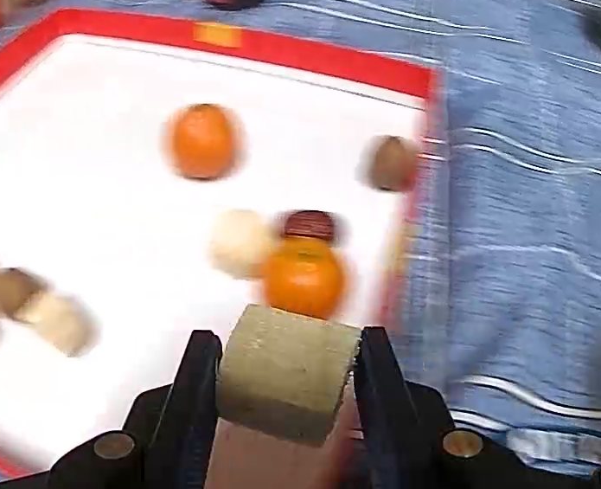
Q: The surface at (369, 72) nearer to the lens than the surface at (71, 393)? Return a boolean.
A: false
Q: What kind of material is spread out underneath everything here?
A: It is blue, denim-like fabric with pale lines running across it.
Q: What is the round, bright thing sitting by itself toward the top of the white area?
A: It looks like a small orange citrus fruit, such as a mandarin, though it could be a toy one.
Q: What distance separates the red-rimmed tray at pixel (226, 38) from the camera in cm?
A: 30 cm
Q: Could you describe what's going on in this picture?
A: A black two-fingered gripper is holding a pale, wood-like block above a white surface with a red border. Scattered on that surface are two round orange items that look like small citrus fruits, a dark red item, and several brown and cream-colored lumps. The picture is somewhat blurry, and blue fabric fills the area around it.
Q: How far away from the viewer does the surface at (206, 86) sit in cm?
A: 30 cm
